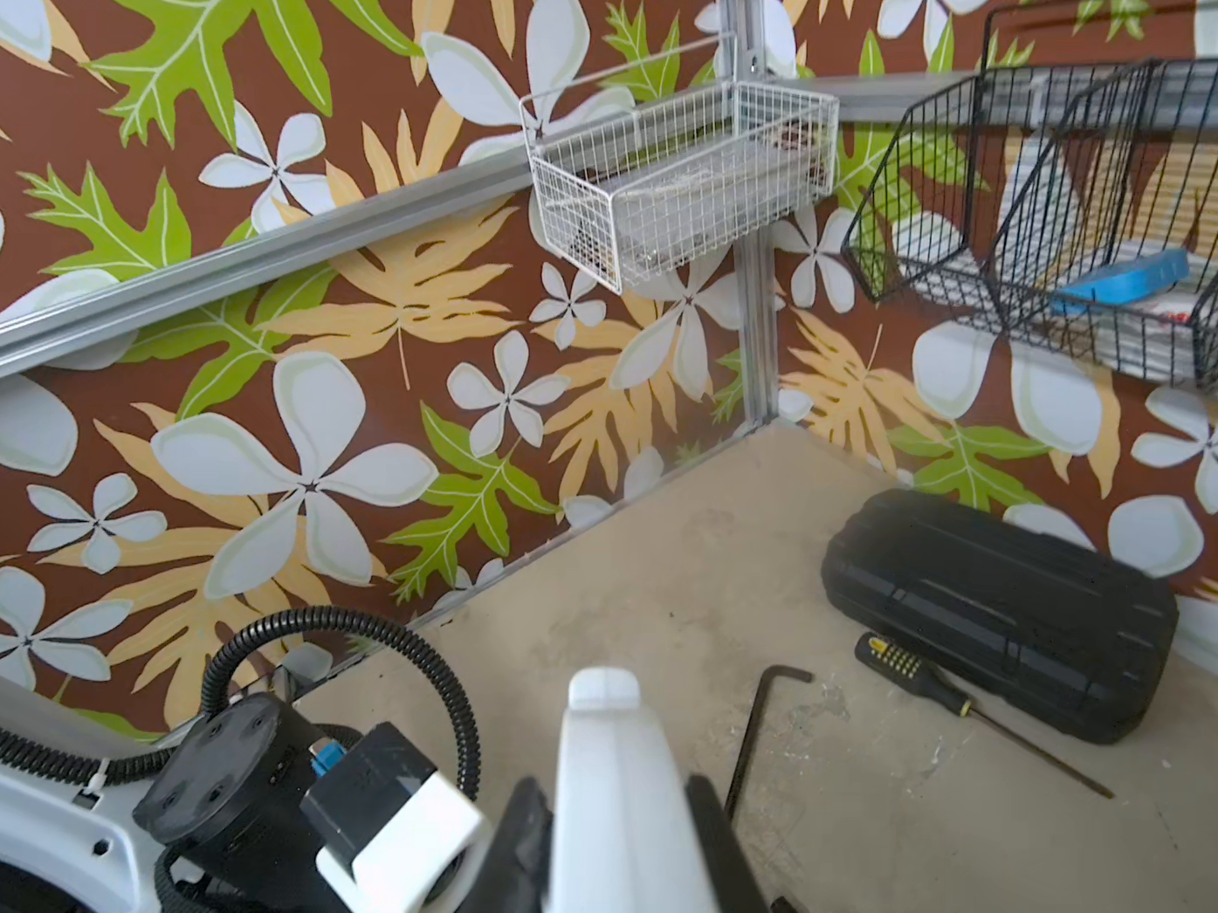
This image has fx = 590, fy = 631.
I'm wondering how far the white nozzle at column 620, row 816 is from the black case at column 996, row 608. Answer in millimeters. Roughly is fine. 517
